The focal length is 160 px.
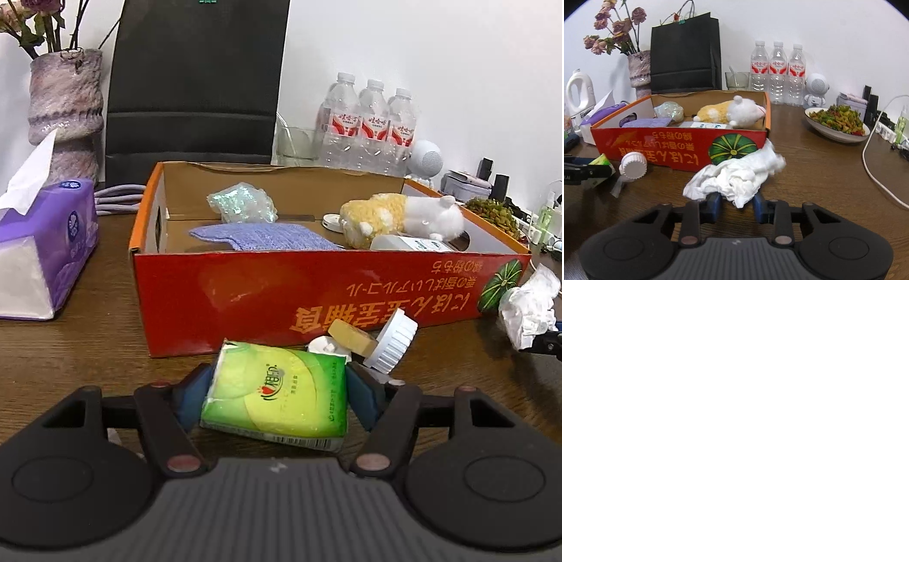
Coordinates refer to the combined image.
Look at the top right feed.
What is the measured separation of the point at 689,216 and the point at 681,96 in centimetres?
39.2

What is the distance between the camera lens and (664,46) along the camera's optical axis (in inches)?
16.94

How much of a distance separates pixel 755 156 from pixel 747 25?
1.787 ft

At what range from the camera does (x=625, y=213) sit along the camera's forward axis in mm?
154

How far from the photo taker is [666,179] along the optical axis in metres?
0.209

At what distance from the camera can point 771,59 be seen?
462 millimetres

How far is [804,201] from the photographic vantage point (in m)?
0.177

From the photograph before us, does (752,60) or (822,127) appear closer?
(822,127)

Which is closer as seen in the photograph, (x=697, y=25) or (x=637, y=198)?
(x=637, y=198)

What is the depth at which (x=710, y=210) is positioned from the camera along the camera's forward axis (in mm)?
97

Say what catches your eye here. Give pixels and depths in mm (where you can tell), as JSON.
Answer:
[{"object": "crumpled white tissue", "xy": [737, 176], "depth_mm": 139}, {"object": "white cable", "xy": [864, 163]}]

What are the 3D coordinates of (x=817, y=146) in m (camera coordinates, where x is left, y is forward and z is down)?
(-0.159, 0.289, -0.018)

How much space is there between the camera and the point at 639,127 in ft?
0.622

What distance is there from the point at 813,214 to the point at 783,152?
203 mm

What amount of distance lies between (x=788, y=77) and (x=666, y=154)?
1.511ft

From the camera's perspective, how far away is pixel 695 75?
1.549 ft

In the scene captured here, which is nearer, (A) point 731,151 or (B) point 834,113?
(A) point 731,151

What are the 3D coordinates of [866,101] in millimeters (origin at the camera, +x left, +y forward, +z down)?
(-475, 418, -198)
